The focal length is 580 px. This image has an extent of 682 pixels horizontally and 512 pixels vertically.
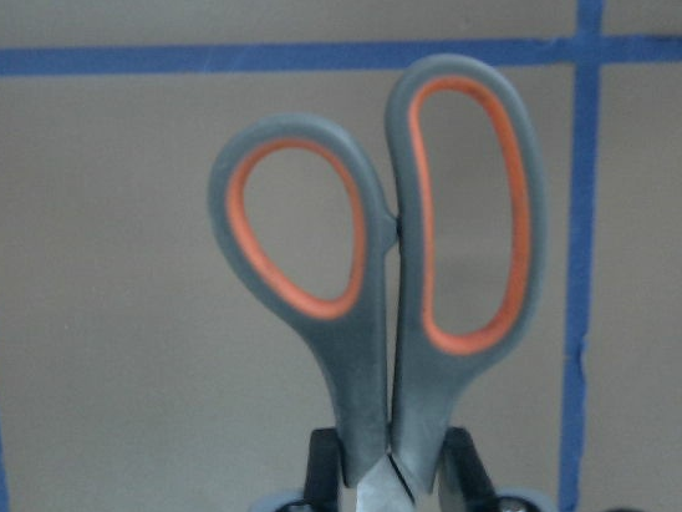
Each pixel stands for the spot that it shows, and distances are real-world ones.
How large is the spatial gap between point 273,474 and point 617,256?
0.170 metres

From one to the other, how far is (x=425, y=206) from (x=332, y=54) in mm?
108

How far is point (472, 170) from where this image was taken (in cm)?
22.9

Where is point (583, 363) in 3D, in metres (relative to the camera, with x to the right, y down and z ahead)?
(0.101, 0.045, 0.240)

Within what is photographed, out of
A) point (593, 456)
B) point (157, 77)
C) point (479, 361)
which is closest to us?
point (479, 361)

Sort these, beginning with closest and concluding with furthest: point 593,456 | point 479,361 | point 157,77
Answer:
point 479,361, point 157,77, point 593,456

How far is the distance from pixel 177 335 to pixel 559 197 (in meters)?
0.165

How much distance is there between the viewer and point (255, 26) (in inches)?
8.75

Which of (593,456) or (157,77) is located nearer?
(157,77)

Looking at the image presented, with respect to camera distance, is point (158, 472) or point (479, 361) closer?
point (479, 361)

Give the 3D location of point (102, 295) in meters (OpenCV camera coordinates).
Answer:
(-0.097, 0.016, 0.236)

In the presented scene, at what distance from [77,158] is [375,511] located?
0.569 feet

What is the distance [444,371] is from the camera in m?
0.140

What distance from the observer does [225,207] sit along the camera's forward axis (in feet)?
0.630

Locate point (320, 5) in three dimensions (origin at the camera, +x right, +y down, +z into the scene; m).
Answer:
(-0.008, -0.096, 0.221)

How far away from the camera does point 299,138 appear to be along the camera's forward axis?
0.189 metres

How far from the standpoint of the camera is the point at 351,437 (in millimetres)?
144

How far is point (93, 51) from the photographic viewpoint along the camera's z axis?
0.223 m

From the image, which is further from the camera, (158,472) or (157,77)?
(158,472)

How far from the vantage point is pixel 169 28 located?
0.222m

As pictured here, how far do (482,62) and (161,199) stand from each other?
136 mm

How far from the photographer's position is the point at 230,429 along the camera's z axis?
9.60 inches

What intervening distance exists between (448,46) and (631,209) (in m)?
0.098
